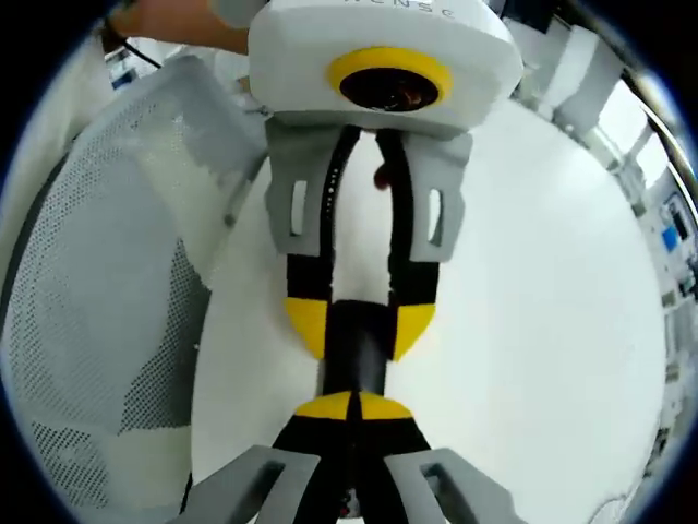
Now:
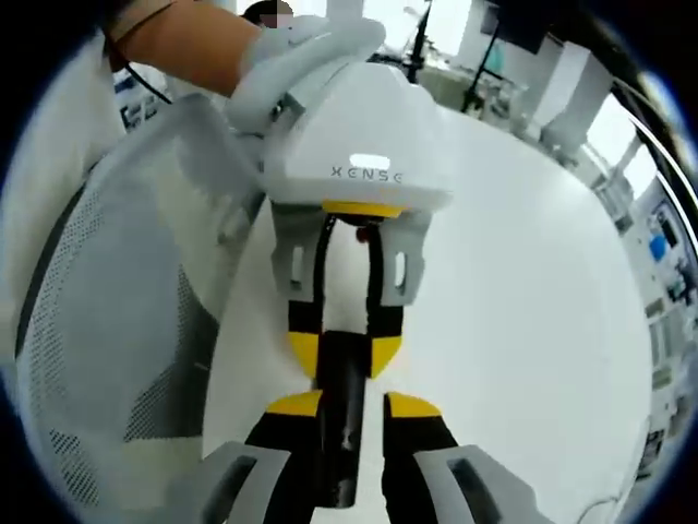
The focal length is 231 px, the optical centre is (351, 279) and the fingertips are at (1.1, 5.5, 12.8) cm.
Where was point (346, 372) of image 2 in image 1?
[362, 350]
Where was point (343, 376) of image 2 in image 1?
[358, 354]
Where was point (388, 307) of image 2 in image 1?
[420, 263]
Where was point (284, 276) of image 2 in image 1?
[281, 226]
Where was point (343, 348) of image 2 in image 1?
[358, 321]
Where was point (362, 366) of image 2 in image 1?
[383, 343]
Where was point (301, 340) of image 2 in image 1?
[303, 308]
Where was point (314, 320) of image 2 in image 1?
[321, 283]
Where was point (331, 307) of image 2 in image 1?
[343, 271]
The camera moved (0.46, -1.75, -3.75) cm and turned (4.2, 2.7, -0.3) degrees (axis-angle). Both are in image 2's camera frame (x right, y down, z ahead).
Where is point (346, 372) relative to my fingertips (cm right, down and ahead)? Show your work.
Same point in image 1: (362, 350)
Lens distortion: small
With the camera's turn undone = (362, 350) rotated by (-4.2, -2.7, 0.3) degrees = (351, 369)
Parallax in x = 351 - 346 = 5 px, too small to triangulate
Depth ~ 17.0 cm
Right of the camera ~ -0.4 cm
Down from the camera ~ 7.3 cm
From the fingertips = (right, down, depth) - fingertips = (-0.4, 7.3, 17.0) - (1.1, 5.5, 12.8) = (-1.5, 1.8, 4.2) cm
Between the fingers? no
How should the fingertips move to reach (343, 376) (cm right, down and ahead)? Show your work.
Same point in image 1: (358, 354)
Lens distortion: small
With the camera's turn undone = (358, 354) rotated by (-4.2, -2.7, 0.3) degrees = (347, 373)
Parallax in x = 347 - 343 = 4 px, too small to triangulate
Depth ~ 16.9 cm
Right of the camera ~ -0.6 cm
Down from the camera ~ 7.5 cm
From the fingertips = (right, down, depth) - fingertips = (-0.6, 7.5, 16.9) - (1.1, 5.5, 12.8) = (-1.7, 2.0, 4.1) cm
Between the fingers? no
